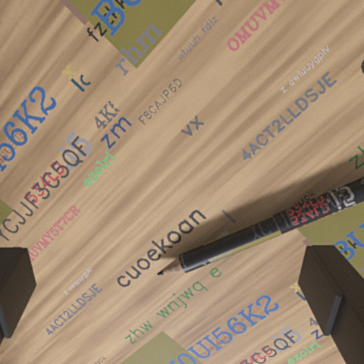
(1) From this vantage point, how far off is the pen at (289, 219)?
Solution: Around 16.3 cm
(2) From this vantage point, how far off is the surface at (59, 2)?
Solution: Around 14.2 cm
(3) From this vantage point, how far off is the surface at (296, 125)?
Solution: Around 15.7 cm
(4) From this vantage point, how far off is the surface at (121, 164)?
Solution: Around 16.6 cm
